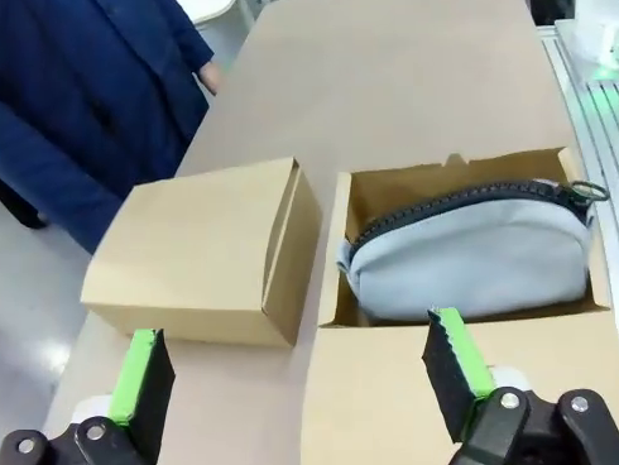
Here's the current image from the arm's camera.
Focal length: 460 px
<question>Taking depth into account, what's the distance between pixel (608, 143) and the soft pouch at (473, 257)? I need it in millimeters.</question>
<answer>Best guess: 505 millimeters.</answer>
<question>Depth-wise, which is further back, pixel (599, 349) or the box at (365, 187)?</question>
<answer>I'd go with the box at (365, 187).</answer>
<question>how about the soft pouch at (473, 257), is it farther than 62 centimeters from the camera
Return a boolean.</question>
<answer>False</answer>
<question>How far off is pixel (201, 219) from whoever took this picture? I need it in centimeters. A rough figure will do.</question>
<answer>Roughly 47 centimeters from the viewpoint.</answer>
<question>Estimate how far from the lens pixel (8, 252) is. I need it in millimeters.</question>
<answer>It's 2218 millimeters away.</answer>
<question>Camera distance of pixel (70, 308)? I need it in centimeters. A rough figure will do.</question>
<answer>Roughly 180 centimeters from the viewpoint.</answer>
